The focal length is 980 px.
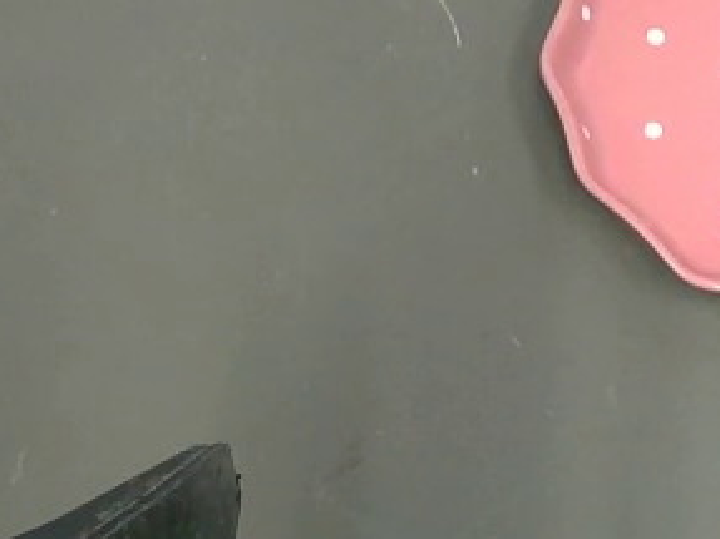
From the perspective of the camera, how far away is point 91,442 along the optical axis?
352 millimetres

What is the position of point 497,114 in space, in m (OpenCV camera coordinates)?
(0.054, -0.060, 0.379)

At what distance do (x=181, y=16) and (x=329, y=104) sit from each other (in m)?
0.073

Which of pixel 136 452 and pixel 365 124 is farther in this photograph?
pixel 365 124

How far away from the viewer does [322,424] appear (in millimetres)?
343

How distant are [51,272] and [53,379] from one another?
41mm

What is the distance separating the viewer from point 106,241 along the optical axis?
0.380m

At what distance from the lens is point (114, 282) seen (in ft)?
1.225

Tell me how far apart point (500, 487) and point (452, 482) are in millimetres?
16

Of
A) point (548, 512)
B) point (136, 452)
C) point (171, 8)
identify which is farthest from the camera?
point (171, 8)

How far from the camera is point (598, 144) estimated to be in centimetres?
35.7

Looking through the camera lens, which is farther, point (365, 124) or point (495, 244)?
point (365, 124)

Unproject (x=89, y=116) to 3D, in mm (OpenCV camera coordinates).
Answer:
(-102, -58, 401)

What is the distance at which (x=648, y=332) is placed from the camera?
340 mm

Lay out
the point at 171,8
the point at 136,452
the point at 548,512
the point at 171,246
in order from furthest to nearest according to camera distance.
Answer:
the point at 171,8
the point at 171,246
the point at 136,452
the point at 548,512

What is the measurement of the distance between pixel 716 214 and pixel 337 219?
0.139 metres

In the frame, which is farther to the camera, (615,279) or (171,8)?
(171,8)

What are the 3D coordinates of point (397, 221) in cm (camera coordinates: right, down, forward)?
(1.5, -1.7, 36.8)

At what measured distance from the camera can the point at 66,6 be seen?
42.2 centimetres

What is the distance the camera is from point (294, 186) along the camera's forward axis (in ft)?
1.241

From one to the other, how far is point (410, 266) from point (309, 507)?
93mm

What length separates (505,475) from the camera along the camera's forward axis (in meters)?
0.328

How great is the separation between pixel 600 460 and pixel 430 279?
0.089 metres
